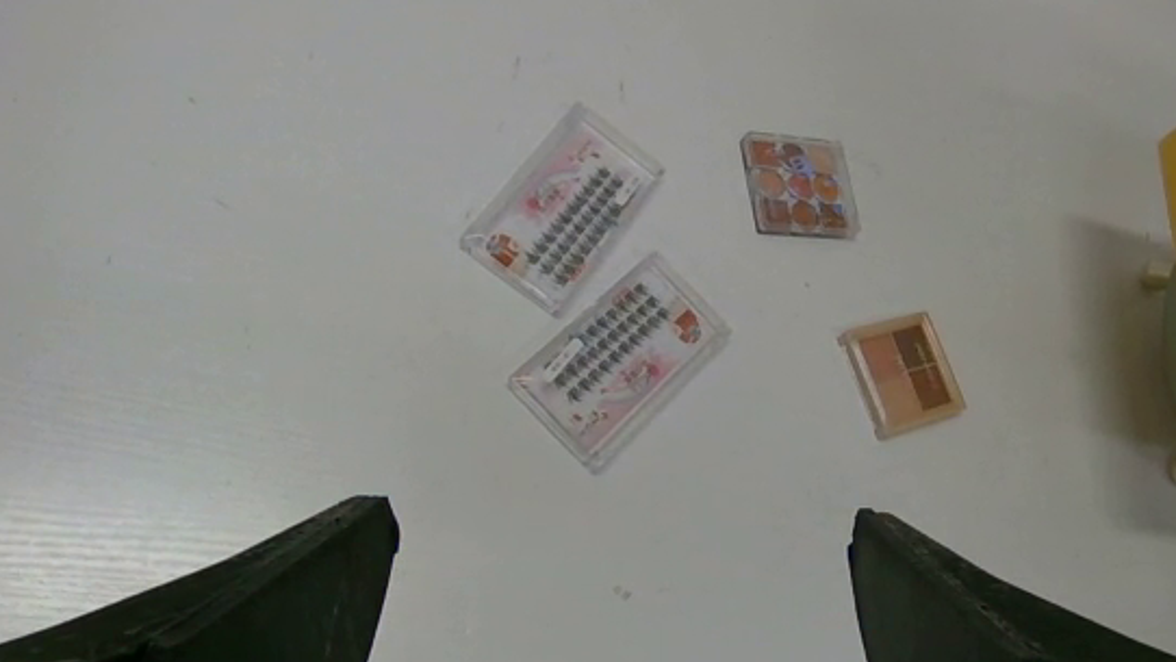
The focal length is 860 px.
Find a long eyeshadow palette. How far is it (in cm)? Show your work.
Location: (643, 339)
Edge pixels: (578, 317), (662, 402)
Size in the image = sqrt((662 - 578)^2 + (402 - 317)^2) = 120 px
Physical size ≈ 6.4 cm
Depth = focal length * physical size / size in the image = 860 * 6.4 / 120 = 45.9 cm
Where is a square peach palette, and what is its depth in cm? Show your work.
Location: (908, 387)
Edge pixels: (883, 324), (923, 425)
Size in the image = sqrt((923 - 883)^2 + (425 - 324)^2) = 109 px
Physical size ≈ 6.7 cm
Depth = focal length * physical size / size in the image = 860 * 6.7 / 109 = 52.9 cm
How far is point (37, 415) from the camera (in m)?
0.350
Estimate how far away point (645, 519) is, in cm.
43.7
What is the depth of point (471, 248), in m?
0.442
